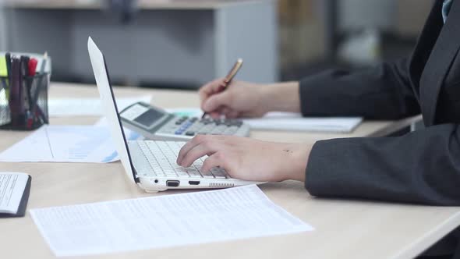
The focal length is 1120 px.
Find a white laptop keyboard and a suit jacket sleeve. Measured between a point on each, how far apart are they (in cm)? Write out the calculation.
White laptop keyboard: pixel (168, 161), depth ~ 133.8 cm
Suit jacket sleeve: pixel (360, 94), depth ~ 165.3 cm
Gap across the image ~ 28.0 cm
Depth gap = 165.3 - 133.8 = 31.5 cm
Total distance = sqrt(gap across the image**2 + depth gap**2) = sqrt(28.0**2 + 31.5**2) = 42.1 cm
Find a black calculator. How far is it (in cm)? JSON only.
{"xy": [176, 124], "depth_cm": 155.5}
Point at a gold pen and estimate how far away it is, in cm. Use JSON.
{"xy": [228, 78], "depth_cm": 166.3}
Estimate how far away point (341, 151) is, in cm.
127.4
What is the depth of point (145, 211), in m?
1.209
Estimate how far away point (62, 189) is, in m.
1.292
